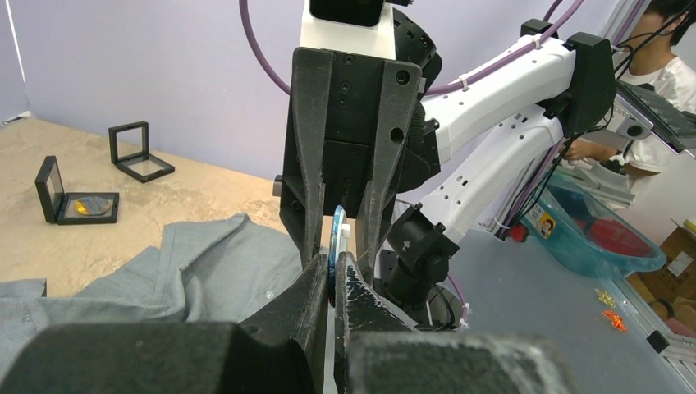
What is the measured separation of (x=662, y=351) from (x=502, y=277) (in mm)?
277

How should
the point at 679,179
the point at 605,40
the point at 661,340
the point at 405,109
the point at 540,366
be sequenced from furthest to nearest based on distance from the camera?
1. the point at 679,179
2. the point at 661,340
3. the point at 605,40
4. the point at 405,109
5. the point at 540,366

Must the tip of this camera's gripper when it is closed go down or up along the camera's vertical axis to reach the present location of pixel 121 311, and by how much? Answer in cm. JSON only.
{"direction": "down", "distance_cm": 7.4}

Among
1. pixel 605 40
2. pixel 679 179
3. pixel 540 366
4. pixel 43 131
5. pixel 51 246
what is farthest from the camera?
pixel 679 179

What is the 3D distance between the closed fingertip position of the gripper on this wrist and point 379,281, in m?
0.431

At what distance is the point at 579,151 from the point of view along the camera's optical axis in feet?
3.849

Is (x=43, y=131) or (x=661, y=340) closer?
(x=661, y=340)

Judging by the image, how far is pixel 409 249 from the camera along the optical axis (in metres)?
0.468

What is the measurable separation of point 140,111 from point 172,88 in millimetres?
91

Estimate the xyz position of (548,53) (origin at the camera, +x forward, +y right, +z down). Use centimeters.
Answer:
(36.7, 20.5, -15.4)

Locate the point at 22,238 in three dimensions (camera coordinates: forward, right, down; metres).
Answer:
(0.452, -0.429, 0.049)

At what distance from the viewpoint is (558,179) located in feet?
3.696

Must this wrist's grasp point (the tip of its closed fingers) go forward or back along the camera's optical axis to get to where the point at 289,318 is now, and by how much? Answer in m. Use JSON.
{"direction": "back", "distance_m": 0.068}

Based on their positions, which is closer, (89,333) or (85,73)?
(89,333)

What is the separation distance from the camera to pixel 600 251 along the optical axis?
27.97 inches

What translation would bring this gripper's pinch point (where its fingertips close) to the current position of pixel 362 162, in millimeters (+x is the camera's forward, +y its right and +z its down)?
(67, 13, -48)

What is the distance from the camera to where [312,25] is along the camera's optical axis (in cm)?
20.0

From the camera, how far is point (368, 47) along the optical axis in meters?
0.203

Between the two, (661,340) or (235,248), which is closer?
(235,248)

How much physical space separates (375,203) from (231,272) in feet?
1.254

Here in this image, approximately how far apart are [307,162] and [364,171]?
4.7 centimetres

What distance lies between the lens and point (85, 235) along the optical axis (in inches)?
19.12

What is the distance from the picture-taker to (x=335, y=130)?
0.683ft

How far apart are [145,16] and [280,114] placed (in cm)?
28.4

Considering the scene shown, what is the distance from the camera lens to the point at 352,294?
9.8cm

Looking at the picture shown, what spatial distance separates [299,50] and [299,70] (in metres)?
0.010

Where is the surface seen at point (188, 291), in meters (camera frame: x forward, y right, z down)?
(0.399, -0.188, 0.104)
